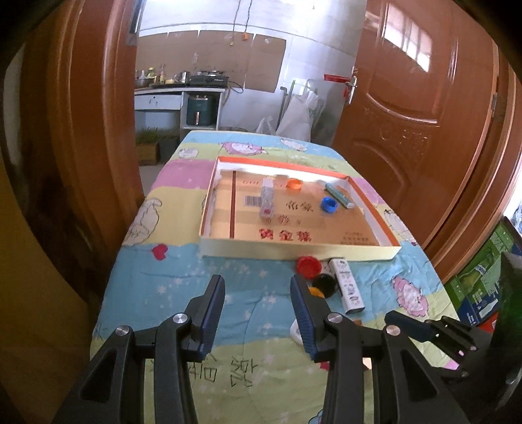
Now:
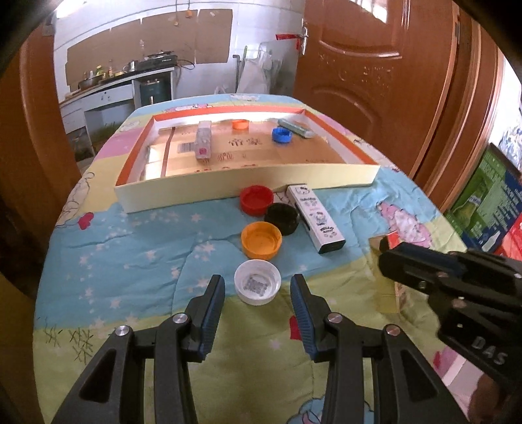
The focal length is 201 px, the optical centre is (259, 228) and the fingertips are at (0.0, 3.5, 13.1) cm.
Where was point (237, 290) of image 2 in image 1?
[291, 333]
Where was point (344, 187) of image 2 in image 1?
[371, 261]
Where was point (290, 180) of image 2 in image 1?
[334, 253]
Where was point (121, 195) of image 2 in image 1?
[203, 243]
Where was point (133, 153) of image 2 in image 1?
[208, 198]
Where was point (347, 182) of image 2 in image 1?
[374, 258]
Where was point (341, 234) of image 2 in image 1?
[363, 302]
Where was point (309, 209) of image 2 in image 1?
[344, 281]
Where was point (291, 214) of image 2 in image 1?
[331, 283]
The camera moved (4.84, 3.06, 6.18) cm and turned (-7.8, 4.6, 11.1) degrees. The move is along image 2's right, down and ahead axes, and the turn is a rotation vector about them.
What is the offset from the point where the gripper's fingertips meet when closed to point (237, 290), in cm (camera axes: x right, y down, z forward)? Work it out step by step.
Match in image 1: (291, 333)
Lens distortion: too large to triangulate
Depth by eye ≈ 12.1 cm
Right of the camera ≈ -1.4 cm
Down from the camera ≈ 3.9 cm
From the fingertips = (right, down, depth) − fingertips = (-1.4, 3.9, 12.1) − (0.0, 3.5, 13.1) = (-1.4, 0.4, -1.0) cm
Is that point where the fingertips would close? yes
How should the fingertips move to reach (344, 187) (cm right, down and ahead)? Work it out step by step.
Match in image 1: (371, 261)
Lens distortion: too large to triangulate
Depth by eye ≈ 22.3 cm
Right of the camera ≈ 10.2 cm
Down from the camera ≈ -4.9 cm
From the fingertips = (right, down, depth) − fingertips = (10.2, -4.9, 22.3) − (0.0, 3.5, 13.1) = (10.2, -8.4, 9.2) cm
Is that point where the fingertips would close? no
